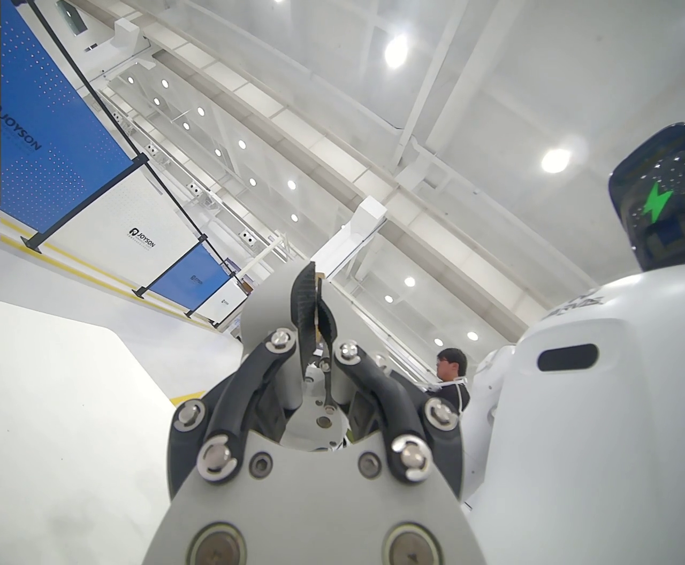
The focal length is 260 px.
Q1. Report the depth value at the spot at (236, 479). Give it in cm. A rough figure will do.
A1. 6cm.

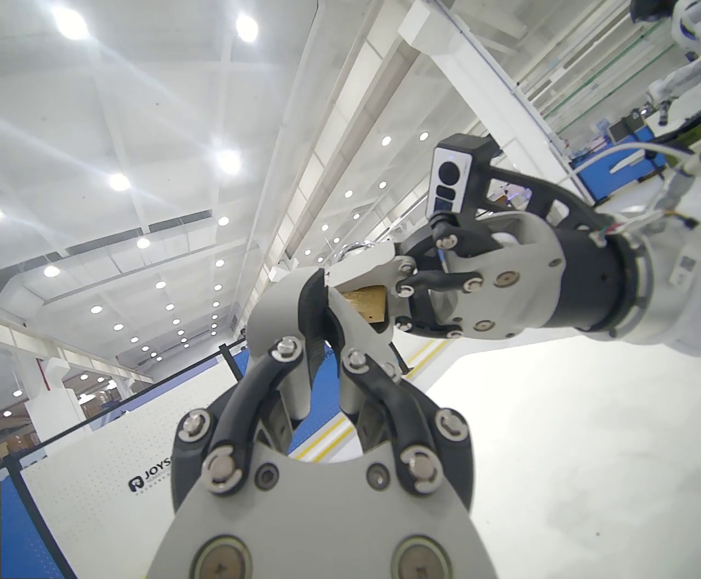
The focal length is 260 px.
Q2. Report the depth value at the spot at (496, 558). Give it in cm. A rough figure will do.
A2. 23cm.

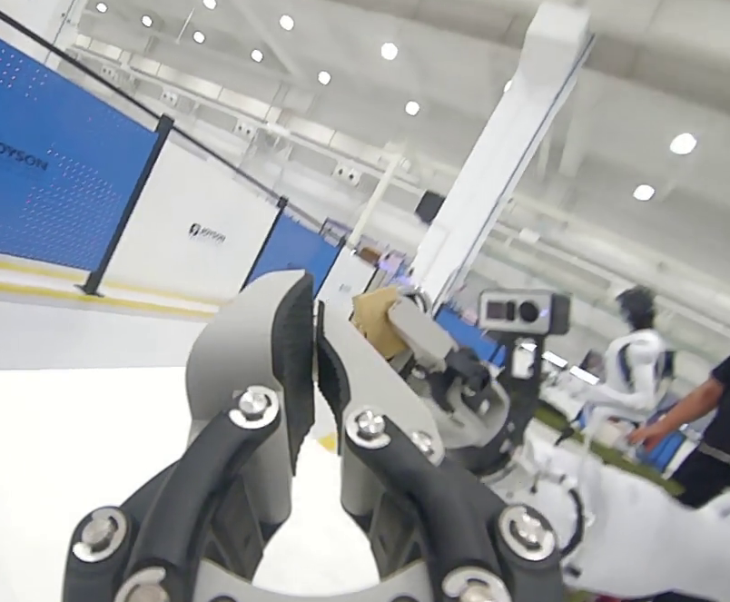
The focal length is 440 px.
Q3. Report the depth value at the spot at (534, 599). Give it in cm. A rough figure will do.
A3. 7cm.

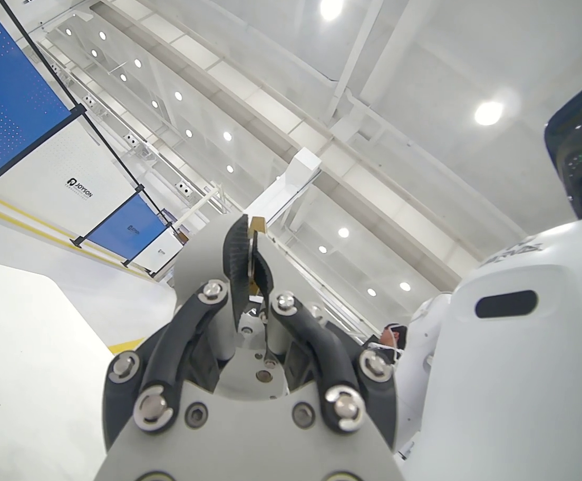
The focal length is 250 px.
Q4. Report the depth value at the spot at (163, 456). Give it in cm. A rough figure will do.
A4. 5cm.

